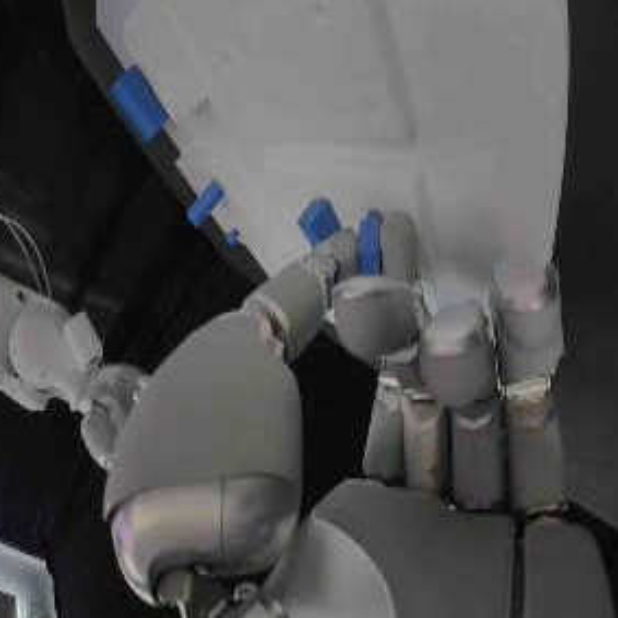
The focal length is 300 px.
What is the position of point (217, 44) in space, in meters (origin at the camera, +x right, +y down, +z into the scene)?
(-0.049, -0.103, 0.121)

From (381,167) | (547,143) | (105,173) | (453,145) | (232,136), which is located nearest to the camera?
(547,143)

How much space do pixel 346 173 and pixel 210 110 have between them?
0.117m

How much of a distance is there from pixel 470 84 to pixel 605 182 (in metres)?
0.046

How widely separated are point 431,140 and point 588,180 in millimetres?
52

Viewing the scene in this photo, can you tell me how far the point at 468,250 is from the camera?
0.106 m

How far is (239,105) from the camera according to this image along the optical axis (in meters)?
0.150

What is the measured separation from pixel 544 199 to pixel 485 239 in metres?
0.028

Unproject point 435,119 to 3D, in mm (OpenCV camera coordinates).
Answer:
(38, -49, 80)

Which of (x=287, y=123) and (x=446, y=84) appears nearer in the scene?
(x=446, y=84)

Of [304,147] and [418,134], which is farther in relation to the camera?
[304,147]

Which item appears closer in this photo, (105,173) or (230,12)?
(230,12)

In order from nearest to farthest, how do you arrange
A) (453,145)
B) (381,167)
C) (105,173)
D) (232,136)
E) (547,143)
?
(547,143) → (453,145) → (381,167) → (232,136) → (105,173)

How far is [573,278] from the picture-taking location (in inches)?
3.13

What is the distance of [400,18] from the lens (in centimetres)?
6.5

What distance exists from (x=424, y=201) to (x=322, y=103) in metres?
0.050

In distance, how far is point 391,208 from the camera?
12.0 centimetres

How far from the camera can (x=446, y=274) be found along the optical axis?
124 mm

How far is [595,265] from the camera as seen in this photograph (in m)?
0.070

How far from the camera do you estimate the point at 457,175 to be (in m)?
0.088

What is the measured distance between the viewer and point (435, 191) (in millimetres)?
99

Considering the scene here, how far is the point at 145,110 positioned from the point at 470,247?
28.2 centimetres

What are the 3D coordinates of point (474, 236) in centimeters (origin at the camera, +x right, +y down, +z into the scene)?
(6.2, -2.3, 9.9)
